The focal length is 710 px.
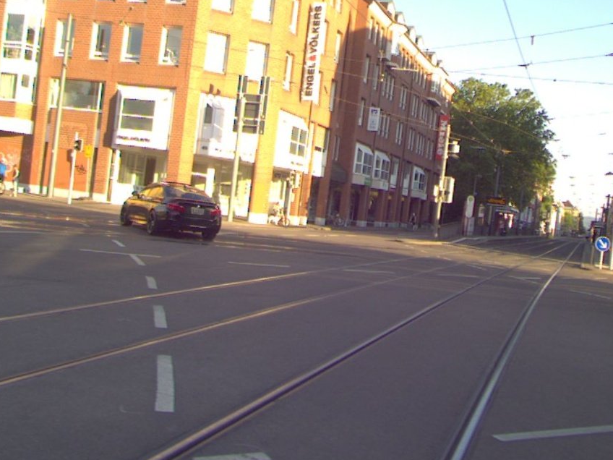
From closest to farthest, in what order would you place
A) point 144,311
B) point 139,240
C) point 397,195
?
point 144,311
point 139,240
point 397,195

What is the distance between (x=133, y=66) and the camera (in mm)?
39583

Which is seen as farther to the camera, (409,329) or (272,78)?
(272,78)

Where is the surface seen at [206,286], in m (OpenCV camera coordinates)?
(-1.54, 0.83, 11.13)

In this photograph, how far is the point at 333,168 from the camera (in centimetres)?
5204

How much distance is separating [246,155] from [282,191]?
11911 millimetres

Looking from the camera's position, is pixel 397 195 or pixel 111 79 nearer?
pixel 111 79

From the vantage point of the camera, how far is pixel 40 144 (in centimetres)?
4141

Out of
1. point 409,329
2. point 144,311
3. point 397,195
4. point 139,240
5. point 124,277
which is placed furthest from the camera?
point 397,195

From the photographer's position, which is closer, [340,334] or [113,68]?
[340,334]

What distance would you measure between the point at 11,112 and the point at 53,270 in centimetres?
3369

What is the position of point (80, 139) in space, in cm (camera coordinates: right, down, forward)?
(-1142, -439, 3648)

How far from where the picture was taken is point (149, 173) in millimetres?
52789

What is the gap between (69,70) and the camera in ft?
134

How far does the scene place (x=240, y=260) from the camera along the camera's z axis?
1571cm

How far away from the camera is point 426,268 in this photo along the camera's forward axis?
19734 mm

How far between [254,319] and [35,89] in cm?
3720

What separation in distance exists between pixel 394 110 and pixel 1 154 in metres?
34.0

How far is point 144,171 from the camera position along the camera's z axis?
149 ft

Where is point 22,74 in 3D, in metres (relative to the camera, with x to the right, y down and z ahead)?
(-16.10, -8.52, 40.89)

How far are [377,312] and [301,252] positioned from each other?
10006 millimetres

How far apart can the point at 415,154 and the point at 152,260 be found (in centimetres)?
6189

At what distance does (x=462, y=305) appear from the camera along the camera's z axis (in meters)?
12.7
